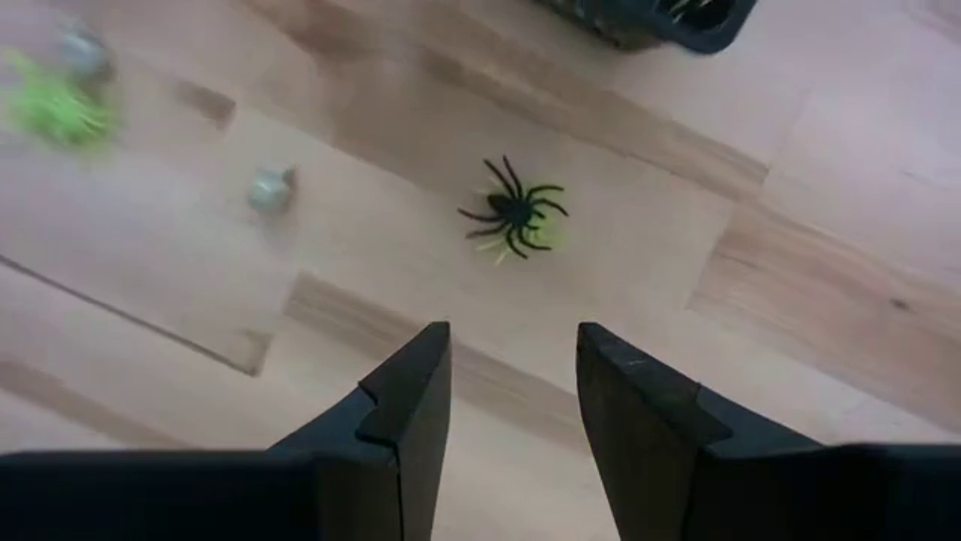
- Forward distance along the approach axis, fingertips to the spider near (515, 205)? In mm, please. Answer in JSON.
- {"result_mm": 68}
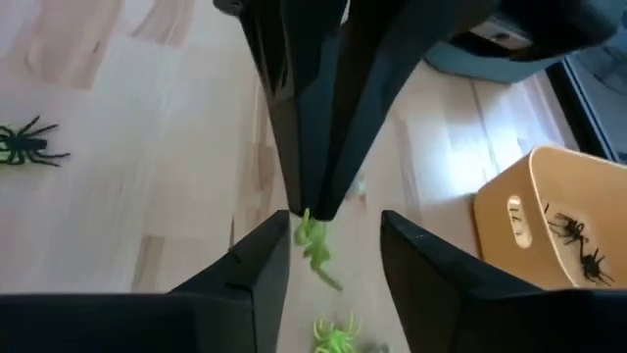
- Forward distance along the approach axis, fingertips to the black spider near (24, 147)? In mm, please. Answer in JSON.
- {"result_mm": 53}
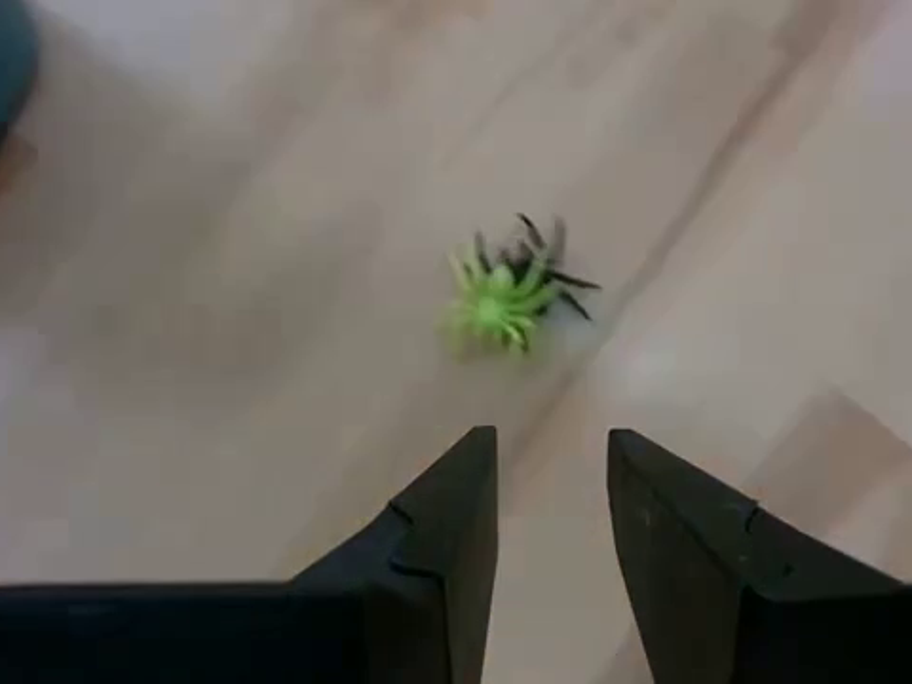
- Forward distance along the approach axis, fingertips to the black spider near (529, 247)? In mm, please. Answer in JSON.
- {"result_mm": 66}
